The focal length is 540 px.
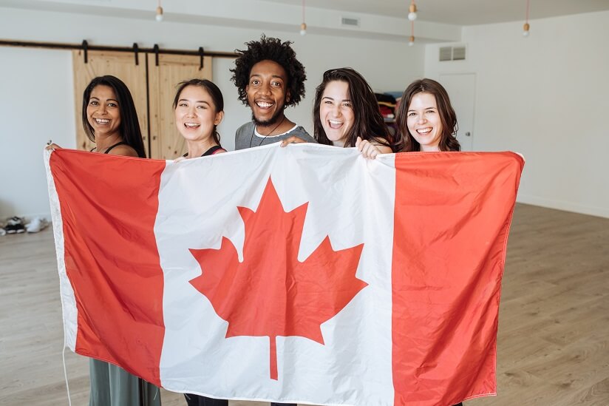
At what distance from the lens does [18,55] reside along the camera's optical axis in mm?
6141

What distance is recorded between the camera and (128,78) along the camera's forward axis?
672cm

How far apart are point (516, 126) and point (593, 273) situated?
13.2ft

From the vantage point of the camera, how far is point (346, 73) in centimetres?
203

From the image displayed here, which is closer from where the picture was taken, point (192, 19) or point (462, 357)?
point (462, 357)

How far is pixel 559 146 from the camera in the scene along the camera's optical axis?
301 inches

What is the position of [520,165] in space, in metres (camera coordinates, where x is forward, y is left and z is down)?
(1.73, -0.70, -0.12)

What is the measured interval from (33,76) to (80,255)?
17.0 ft

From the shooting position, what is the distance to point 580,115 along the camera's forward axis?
7.34 meters

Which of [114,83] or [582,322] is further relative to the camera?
[582,322]

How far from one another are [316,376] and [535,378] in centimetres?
162

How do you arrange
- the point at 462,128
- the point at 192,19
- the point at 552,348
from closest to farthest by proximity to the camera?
the point at 552,348 → the point at 192,19 → the point at 462,128

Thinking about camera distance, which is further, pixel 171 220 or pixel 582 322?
pixel 582 322

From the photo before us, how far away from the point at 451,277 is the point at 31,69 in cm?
605

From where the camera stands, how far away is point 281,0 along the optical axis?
681cm

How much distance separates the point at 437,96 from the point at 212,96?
85 cm

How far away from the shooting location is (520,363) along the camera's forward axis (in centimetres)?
303

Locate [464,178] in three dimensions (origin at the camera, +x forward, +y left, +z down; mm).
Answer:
(1753, -524, -80)

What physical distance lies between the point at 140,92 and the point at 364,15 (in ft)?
11.4

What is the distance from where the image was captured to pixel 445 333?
1771 mm

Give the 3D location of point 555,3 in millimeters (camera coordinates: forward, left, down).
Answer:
(6547, -3067, -2439)

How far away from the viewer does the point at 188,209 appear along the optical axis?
192 cm

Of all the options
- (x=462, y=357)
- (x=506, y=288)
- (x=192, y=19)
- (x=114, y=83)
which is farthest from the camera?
(x=192, y=19)
